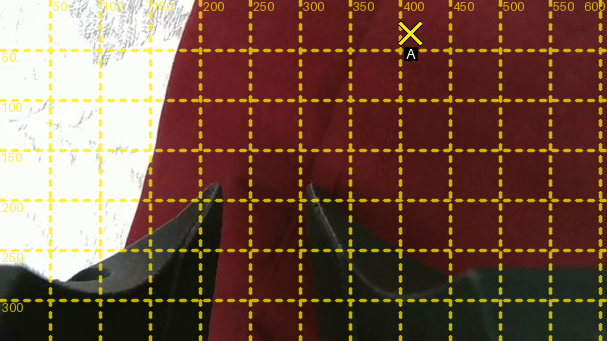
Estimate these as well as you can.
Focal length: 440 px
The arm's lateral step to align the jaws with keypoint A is 1.9 inches right.
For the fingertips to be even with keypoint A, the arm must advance 1.4 inches.
